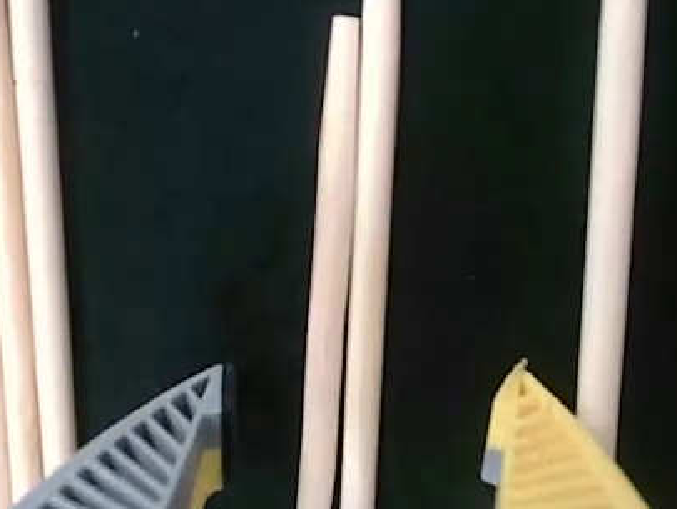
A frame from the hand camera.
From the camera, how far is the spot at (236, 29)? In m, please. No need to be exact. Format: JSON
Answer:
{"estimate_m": 0.13}
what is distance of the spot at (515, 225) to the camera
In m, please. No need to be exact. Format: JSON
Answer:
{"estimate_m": 0.13}
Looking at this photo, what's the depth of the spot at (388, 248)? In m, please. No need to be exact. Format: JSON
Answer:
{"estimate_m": 0.13}
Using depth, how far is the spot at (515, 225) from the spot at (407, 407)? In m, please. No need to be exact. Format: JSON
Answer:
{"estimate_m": 0.04}
